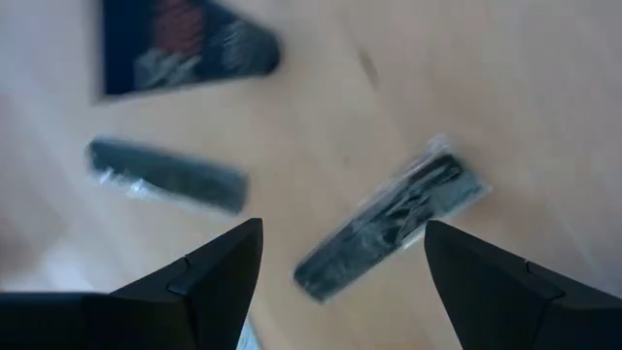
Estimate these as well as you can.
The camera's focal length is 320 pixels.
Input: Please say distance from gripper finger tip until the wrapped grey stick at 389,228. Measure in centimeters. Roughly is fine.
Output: Distance is 8 cm.
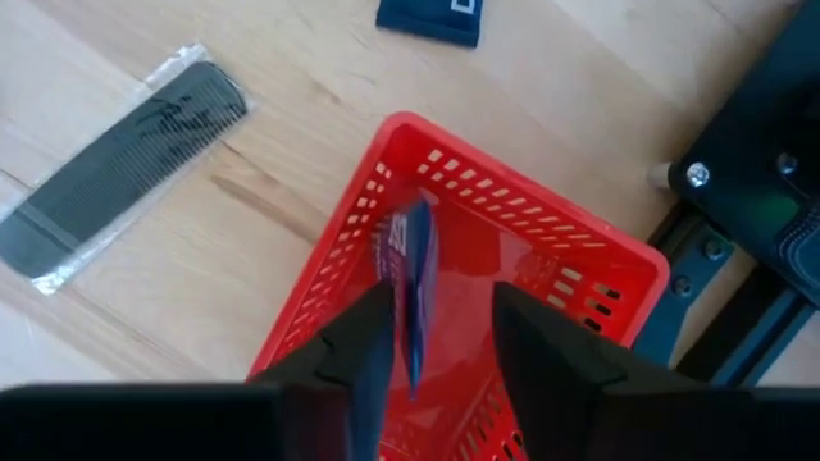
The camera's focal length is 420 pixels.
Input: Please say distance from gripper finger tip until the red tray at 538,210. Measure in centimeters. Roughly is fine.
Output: Distance is 6 cm.
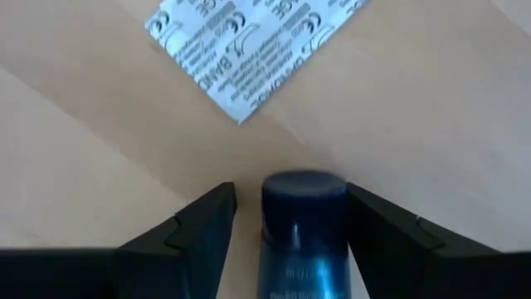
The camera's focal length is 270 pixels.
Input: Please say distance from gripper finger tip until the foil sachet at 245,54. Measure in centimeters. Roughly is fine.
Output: Distance is 6 cm.
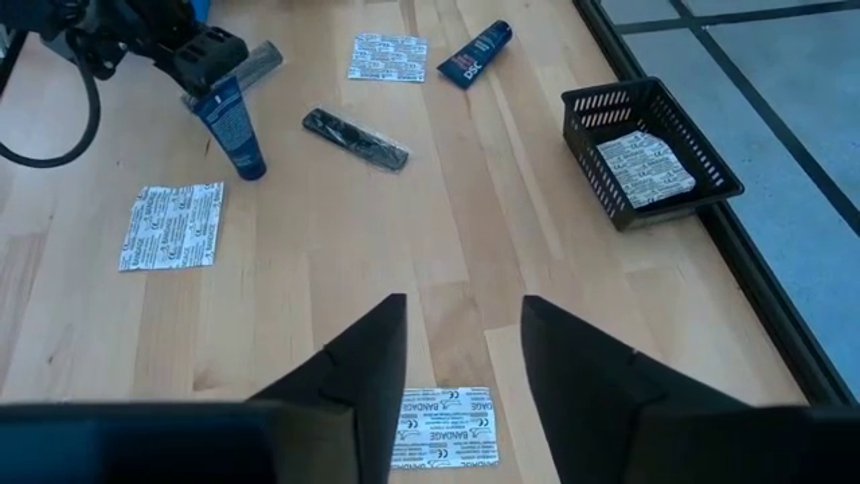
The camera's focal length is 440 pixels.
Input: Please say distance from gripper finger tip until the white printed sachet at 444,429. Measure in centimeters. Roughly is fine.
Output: Distance is 25 cm.
